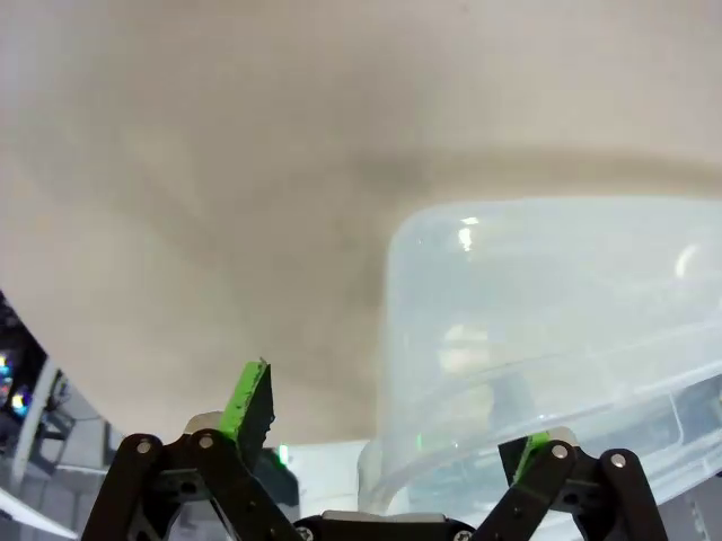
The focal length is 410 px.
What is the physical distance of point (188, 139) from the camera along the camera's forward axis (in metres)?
0.127

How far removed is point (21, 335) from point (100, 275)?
1730 mm

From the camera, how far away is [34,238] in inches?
5.64

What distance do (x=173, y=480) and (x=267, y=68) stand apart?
0.400ft

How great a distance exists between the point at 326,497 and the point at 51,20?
0.399 metres

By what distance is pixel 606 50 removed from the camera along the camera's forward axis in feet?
0.372

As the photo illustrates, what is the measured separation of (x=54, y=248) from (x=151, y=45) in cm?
10.5

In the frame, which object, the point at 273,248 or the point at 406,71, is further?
the point at 273,248

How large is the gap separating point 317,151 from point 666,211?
0.173 meters

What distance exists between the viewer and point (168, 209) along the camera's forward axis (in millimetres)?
144

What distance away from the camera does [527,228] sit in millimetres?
163

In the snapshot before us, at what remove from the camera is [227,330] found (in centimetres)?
19.2

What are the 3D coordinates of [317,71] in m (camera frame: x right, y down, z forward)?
(-0.014, -0.064, 0.117)

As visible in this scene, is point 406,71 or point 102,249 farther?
point 102,249

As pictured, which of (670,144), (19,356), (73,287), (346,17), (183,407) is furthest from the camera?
(19,356)

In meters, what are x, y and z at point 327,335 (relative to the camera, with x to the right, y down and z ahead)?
(-0.017, 0.029, 0.200)

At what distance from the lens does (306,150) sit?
135 mm

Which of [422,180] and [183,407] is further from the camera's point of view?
[183,407]

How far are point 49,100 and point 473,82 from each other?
0.151m

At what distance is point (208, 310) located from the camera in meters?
0.182

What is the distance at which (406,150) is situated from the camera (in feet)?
0.455

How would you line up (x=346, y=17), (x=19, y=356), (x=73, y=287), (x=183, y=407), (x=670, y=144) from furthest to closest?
1. (x=19, y=356)
2. (x=183, y=407)
3. (x=73, y=287)
4. (x=670, y=144)
5. (x=346, y=17)

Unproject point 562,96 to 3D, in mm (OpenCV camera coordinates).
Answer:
(73, -65, 126)
